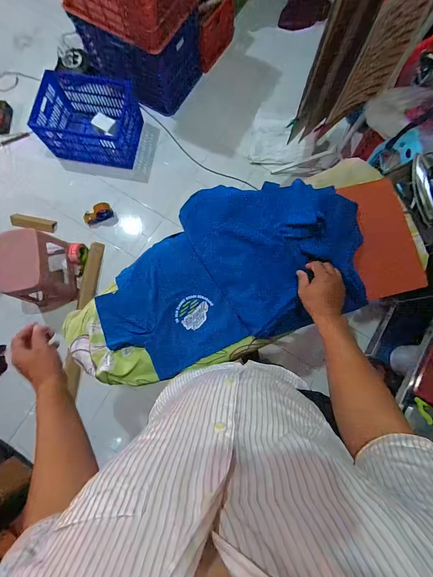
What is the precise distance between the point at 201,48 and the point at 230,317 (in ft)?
5.540

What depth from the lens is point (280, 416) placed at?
1.064 feet

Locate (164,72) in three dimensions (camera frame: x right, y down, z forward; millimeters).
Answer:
(-286, -1192, 1394)

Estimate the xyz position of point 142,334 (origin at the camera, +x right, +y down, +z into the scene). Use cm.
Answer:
(-18.6, 11.6, 63.1)

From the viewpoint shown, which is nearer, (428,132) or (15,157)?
(428,132)

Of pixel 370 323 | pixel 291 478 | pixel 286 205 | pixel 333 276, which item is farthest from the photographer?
pixel 370 323

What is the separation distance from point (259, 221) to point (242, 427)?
1.597 feet

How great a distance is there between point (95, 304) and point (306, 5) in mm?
2062

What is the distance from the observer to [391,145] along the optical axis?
93.4 centimetres

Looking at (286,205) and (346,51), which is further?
(346,51)

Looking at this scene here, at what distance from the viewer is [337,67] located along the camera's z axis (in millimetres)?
845

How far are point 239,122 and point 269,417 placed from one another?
157.6 centimetres

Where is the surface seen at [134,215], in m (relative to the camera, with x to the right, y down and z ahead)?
(-0.462, -0.412, 1.429)

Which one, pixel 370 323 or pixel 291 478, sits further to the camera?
pixel 370 323

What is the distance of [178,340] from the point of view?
2.089 ft

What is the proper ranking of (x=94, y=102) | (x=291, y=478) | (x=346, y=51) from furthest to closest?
1. (x=94, y=102)
2. (x=346, y=51)
3. (x=291, y=478)

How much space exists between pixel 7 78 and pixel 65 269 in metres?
1.167

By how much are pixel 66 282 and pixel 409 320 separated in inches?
65.02

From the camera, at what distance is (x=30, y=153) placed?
1448 mm

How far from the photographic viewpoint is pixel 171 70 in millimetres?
1395

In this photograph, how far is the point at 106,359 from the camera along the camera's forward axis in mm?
595

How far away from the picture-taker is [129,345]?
623 mm

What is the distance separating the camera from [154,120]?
1.455m
